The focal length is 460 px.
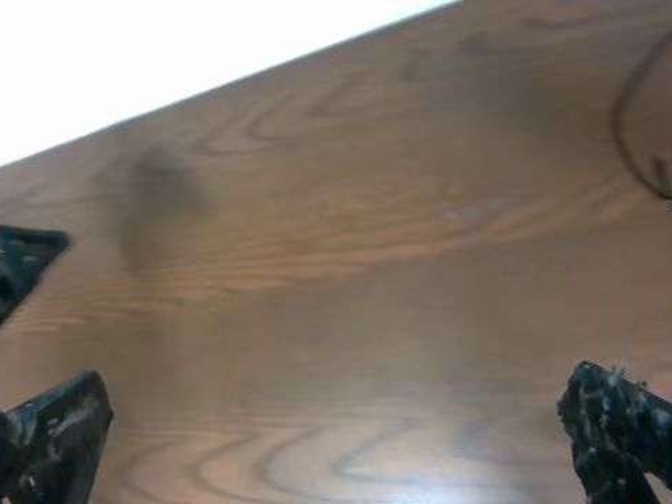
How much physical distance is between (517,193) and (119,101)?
24.92 inches

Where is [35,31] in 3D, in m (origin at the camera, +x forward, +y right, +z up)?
(0.591, -0.401, 0.295)

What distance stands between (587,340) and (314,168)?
39.2 centimetres

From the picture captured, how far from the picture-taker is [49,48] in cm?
61.8

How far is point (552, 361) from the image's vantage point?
0.473 m

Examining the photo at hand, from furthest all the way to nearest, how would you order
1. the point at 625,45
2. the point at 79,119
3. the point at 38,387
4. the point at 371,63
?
1. the point at 79,119
2. the point at 38,387
3. the point at 371,63
4. the point at 625,45

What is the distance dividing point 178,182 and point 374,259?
1.162 feet

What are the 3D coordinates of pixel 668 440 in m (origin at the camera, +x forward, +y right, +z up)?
(0.066, 0.048, -0.027)

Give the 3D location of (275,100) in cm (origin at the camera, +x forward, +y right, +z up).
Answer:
(69.3, -9.4, 23.3)

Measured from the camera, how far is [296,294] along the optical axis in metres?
0.595

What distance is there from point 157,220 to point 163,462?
0.354m

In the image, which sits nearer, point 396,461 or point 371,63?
point 396,461

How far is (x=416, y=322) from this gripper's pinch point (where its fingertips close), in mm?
450

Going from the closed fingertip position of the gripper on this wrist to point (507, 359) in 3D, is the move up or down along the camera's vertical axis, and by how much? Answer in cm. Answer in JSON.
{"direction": "down", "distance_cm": 8.0}

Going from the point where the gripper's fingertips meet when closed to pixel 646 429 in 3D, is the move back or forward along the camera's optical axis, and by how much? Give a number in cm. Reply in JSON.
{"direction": "back", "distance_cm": 2.5}

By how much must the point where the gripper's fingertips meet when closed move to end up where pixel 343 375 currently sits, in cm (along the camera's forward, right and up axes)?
(45.0, 1.1, -11.4)

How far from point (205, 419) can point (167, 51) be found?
0.520 metres

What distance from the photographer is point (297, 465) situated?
21.09 inches

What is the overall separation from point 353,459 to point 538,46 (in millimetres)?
548

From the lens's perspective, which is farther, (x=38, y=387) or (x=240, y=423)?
(x=38, y=387)

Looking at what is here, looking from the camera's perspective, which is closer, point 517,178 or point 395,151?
point 517,178

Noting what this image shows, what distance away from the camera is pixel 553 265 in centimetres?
49.7

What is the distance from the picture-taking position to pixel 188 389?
2.012 ft

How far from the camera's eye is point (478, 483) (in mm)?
468

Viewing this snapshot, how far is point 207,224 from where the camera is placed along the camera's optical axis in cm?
67.5

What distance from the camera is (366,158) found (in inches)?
24.08

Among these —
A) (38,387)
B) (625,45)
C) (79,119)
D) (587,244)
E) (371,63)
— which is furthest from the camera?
(79,119)
